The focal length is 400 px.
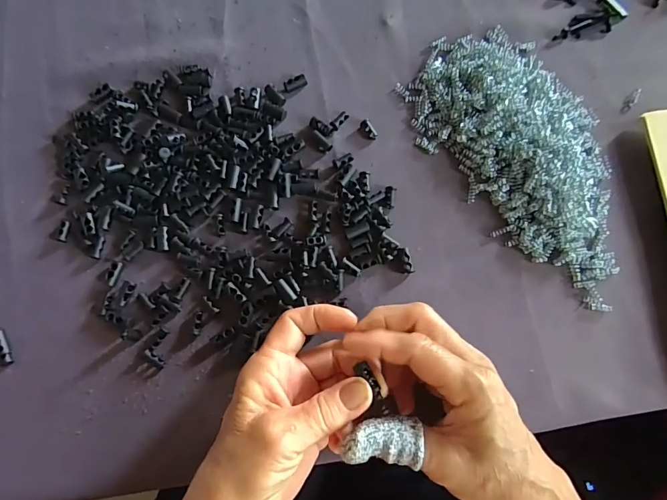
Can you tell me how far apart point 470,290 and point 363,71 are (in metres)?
0.193

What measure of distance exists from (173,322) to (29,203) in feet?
0.491

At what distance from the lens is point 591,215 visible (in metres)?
0.285

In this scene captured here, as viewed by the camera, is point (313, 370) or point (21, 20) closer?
point (313, 370)

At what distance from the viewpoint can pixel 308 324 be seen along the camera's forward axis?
23.8 cm

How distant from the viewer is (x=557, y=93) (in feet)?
0.993

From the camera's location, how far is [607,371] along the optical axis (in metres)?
0.268

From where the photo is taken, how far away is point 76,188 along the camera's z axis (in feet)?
0.990

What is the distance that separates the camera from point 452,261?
288 millimetres

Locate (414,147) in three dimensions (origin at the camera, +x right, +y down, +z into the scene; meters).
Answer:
(0.062, -0.079, 0.308)

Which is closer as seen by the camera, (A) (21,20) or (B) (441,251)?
(B) (441,251)

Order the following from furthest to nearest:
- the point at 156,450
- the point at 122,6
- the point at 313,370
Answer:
1. the point at 122,6
2. the point at 156,450
3. the point at 313,370

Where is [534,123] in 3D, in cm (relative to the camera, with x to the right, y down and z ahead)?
(14.5, -9.1, 28.7)

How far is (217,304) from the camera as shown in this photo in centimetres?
27.9

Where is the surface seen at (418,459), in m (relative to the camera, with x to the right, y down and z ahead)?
(0.043, 0.106, 0.203)

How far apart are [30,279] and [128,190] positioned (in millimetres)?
96

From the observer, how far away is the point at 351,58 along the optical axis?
32.7 cm

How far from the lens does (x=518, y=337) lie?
275mm

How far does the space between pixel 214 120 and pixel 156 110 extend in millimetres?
49

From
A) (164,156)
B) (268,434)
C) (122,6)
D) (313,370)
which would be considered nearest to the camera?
(268,434)

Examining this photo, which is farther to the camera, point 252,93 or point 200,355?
point 252,93

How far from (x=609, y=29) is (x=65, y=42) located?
0.454 m

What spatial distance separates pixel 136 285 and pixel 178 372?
70 millimetres
